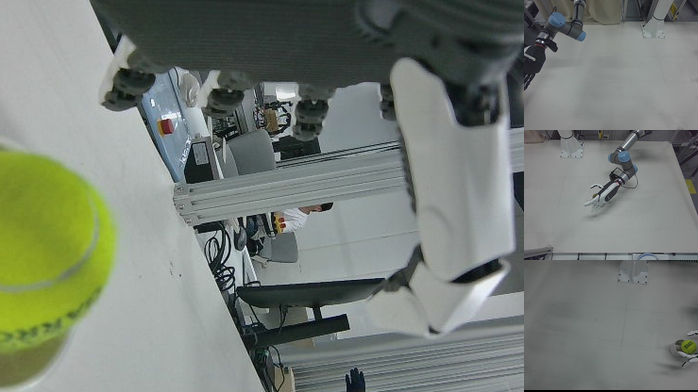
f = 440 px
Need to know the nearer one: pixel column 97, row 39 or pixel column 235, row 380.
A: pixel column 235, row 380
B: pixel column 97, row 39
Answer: B
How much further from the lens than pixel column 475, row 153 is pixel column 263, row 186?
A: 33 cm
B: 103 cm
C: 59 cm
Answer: C
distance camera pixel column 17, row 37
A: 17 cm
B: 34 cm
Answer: B
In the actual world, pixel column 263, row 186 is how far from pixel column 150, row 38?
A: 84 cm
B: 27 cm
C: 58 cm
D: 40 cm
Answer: C
